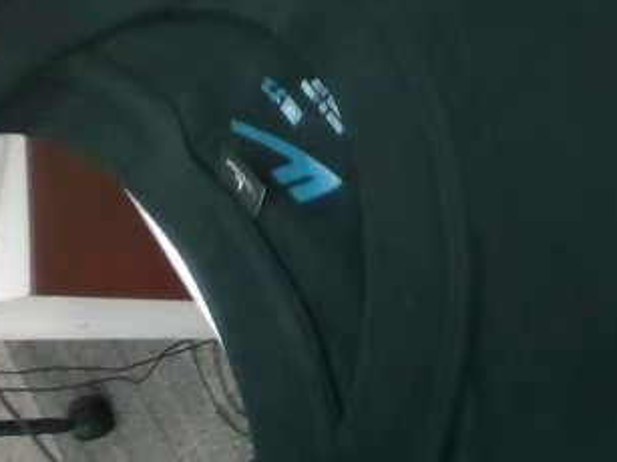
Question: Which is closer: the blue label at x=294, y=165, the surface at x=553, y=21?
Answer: the surface at x=553, y=21

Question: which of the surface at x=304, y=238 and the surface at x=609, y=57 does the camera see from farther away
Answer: the surface at x=304, y=238

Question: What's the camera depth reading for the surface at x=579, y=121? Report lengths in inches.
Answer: approx. 10.5 inches

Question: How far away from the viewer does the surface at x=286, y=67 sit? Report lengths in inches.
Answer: approx. 12.5 inches

